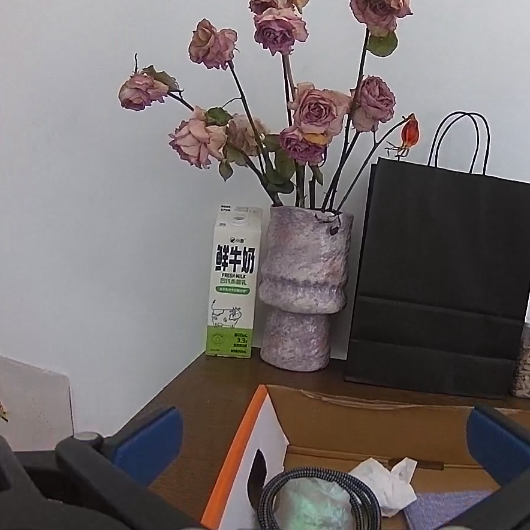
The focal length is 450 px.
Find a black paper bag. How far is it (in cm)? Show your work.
Location: (443, 288)
Edges: (429, 391), (458, 171)
Span in pixels = √((458 - 429)² + (391 - 171)²) = 222 px
Actual span ≈ 32.3 cm
Depth = focal length · actual span / span in pixels = 450 · 32.3 / 222 = 65.5 cm
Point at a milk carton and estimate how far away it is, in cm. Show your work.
Location: (234, 282)
Edges: (210, 279), (255, 284)
Span in pixels = √((255 - 210)² + (284 - 279)²) = 45 px
Actual span ≈ 6.9 cm
Depth = focal length · actual span / span in pixels = 450 · 6.9 / 45 = 69.0 cm
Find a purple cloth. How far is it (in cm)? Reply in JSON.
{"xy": [443, 506], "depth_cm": 34.2}
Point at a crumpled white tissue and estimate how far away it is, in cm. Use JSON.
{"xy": [390, 482], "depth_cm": 35.0}
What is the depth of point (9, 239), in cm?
79.4
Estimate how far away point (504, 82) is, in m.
0.655
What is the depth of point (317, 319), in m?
0.656
